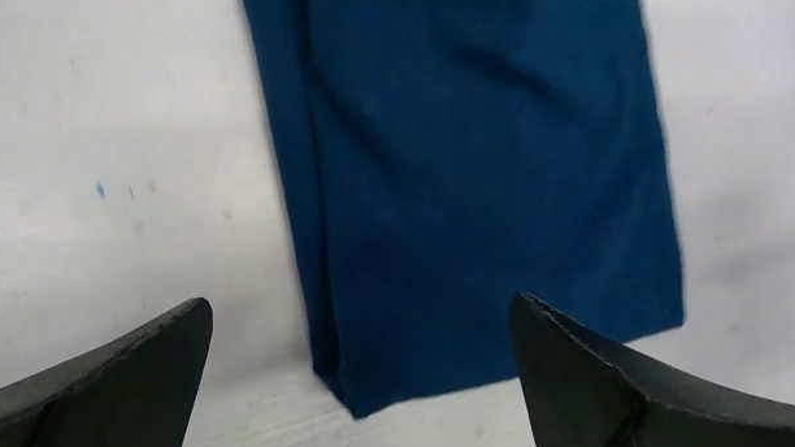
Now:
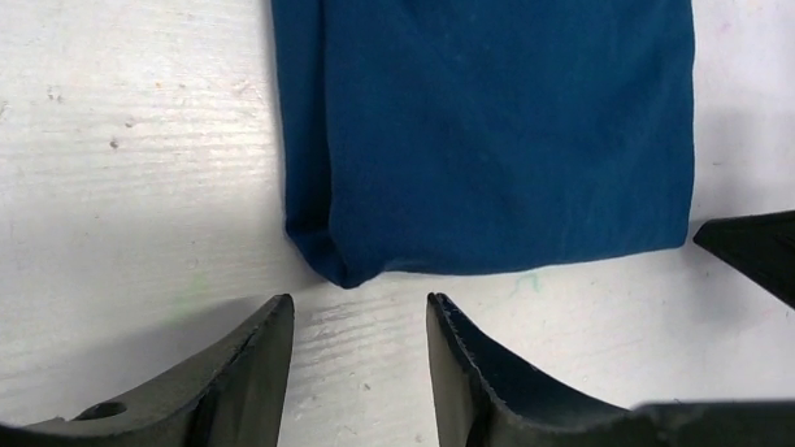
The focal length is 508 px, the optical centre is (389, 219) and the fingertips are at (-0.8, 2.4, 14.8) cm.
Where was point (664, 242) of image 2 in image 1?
[659, 327]
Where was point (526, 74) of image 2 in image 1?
[499, 218]
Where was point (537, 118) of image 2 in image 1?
[512, 253]
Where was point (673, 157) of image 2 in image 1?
[655, 253]
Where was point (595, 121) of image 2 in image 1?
[569, 243]
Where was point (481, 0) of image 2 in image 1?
[452, 166]
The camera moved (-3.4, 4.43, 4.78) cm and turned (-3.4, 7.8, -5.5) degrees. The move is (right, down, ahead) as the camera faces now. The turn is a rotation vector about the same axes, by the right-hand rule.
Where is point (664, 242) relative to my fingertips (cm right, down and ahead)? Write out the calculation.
In image 1: (659, 327)
Lens distortion: small
Without the rotation = (659, 327) rotated by (3.4, -7.8, 5.5) degrees = (564, 311)
Shift in x = 564 - 664 = -100 px
Pixels from centre = 564 - 389 = 175 px
Depth = (focal length * move right - pixels from centre * move ahead) / shift = (508 * (-3.4) - 175 * 4.78) / (-100) = (-1727.2 - 836.5) / (-100) = -2563.7 / (-100) = 25.6 cm
Right of the camera ~ 14.0 cm
Down from the camera ~ 1.1 cm
Offset = (right, down, depth) - fingertips = (14.0, 1.1, 25.6) - (-0.8, 2.4, 14.8) = (14.8, -1.3, 10.8) cm
Would the fingertips close on that exact spot? no
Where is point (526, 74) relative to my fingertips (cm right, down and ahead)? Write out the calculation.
In image 1: (499, 218)
Lens distortion: small
Without the rotation = (499, 218) rotated by (3.4, -7.8, 5.5) degrees = (429, 195)
Shift in y = 195 - 74 = 121 px
Pixels from centre = 195 - 219 = -24 px
Depth = (focal length * move down - pixels from centre * move ahead) / shift = (508 * 4.43 - (-24) * 4.78) / 121 = (2250.44 - (-114.72)) / 121 = 2365.16 / 121 = 19.5 cm
Right of the camera = (x - centre x) * depth / focal length = (526 - 389) * 19.5 / 508 = 5.3 cm
Down from the camera = (y - centre y) * depth / focal length = (74 - 219) * 19.5 / 508 = -5.6 cm
Offset = (right, down, depth) - fingertips = (5.3, -5.6, 19.5) - (-0.8, 2.4, 14.8) = (6.1, -8.0, 4.7) cm
Would the fingertips close on that exact spot? no
